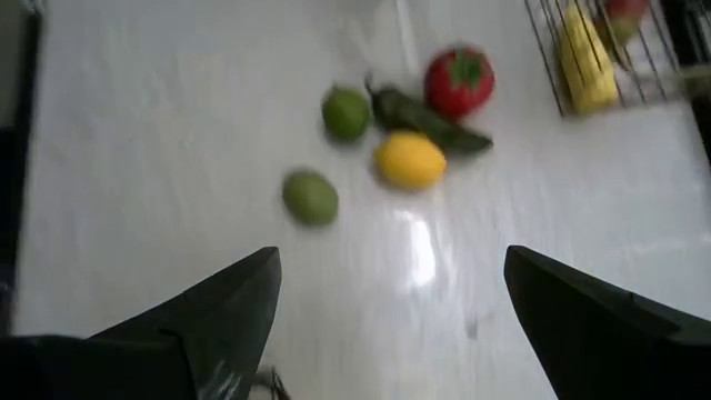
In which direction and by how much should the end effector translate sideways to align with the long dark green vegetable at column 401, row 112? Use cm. Close to 2.8 cm right.
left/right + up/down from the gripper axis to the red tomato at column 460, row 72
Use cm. To center the red tomato at column 460, row 72 on the tool axis, the gripper moves 8.3 cm right and 5.0 cm up.
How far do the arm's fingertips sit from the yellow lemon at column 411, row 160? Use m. My estimate: 0.236 m.
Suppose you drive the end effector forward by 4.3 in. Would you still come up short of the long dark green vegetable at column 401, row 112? yep
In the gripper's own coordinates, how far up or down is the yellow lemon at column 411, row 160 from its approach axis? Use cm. The up/down offset of the yellow lemon at column 411, row 160 from the tool axis, in the gripper frame, is 2.6 cm down.
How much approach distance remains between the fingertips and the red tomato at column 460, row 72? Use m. 0.267 m or so.
